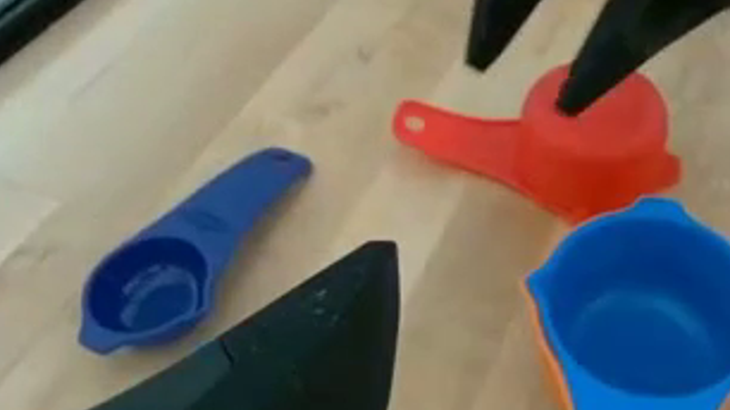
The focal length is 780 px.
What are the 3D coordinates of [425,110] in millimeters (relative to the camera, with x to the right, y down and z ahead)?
(32, -49, 405)

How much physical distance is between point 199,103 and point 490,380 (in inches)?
9.35

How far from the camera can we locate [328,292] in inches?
3.59

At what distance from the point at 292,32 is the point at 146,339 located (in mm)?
222

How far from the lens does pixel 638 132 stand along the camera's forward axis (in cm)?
33.9

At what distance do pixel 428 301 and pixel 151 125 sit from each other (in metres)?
0.199

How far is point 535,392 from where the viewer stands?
1.032 ft

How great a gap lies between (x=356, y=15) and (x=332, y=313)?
426 millimetres

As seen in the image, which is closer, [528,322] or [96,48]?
[528,322]

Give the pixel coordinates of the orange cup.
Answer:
(557, 377)

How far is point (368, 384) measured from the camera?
9.2cm

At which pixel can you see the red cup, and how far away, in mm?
[578,146], 341 mm

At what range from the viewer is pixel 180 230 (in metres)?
0.373

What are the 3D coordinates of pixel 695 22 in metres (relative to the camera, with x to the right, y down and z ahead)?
(0.127, -0.070, 0.278)

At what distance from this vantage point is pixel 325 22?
49.1cm

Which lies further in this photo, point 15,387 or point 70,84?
point 70,84

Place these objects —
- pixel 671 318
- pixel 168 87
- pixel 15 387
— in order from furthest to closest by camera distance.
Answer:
pixel 168 87 → pixel 15 387 → pixel 671 318

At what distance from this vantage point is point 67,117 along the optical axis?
46.7cm

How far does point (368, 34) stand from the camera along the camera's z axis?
47.6 cm
